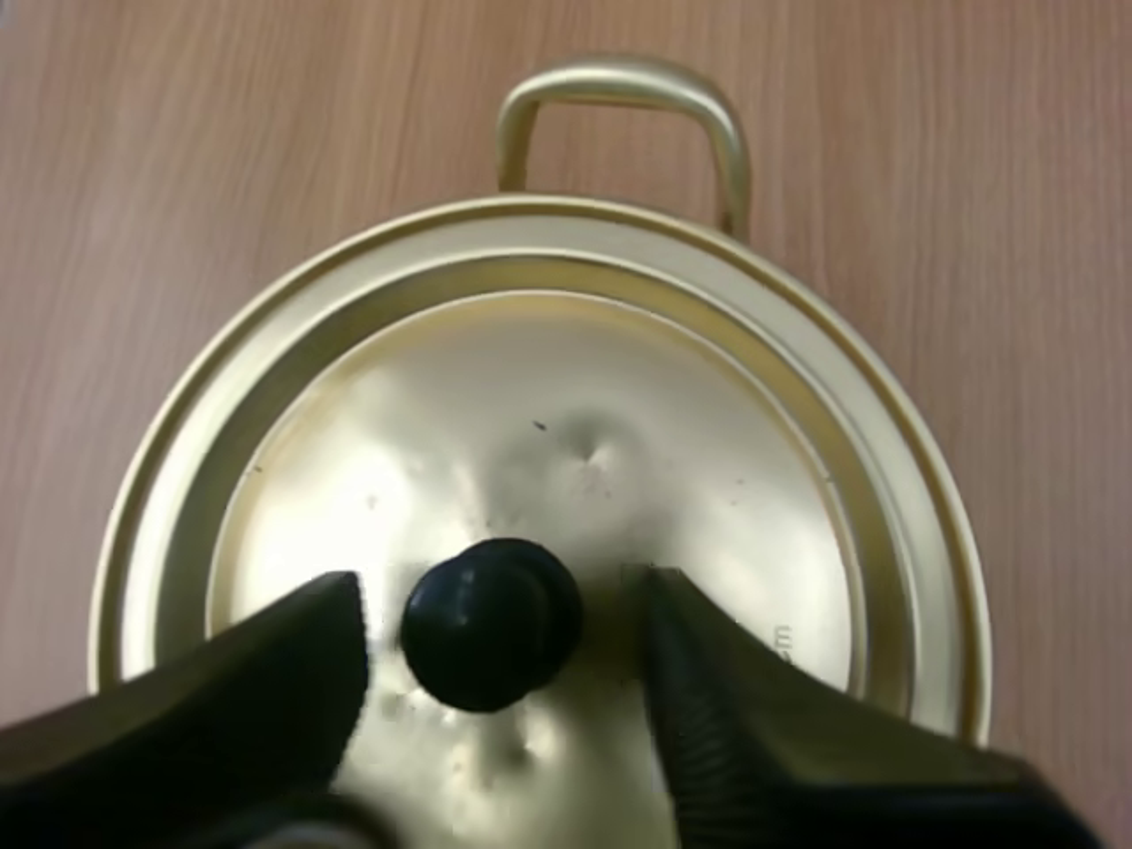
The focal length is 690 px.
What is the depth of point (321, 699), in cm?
10.9
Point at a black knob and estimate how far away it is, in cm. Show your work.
Pixel: (492, 618)
Edge pixels: (456, 557), (528, 691)
Apparent size = sqrt((528 - 456)^2 + (691 - 557)^2) = 152 px
True size ≈ 2.5 cm
Distance from the camera = focal length * true size / apparent size = 690 * 2.5 / 152 = 11.3 cm
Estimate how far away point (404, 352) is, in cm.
13.9
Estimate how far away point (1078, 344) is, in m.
0.193
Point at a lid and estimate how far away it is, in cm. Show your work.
Pixel: (588, 379)
Edge pixels: (112, 520), (966, 520)
Apparent size = 966 - 112 = 854 px
True size ≈ 15.7 cm
Distance from the camera = focal length * true size / apparent size = 690 * 15.7 / 854 = 12.7 cm
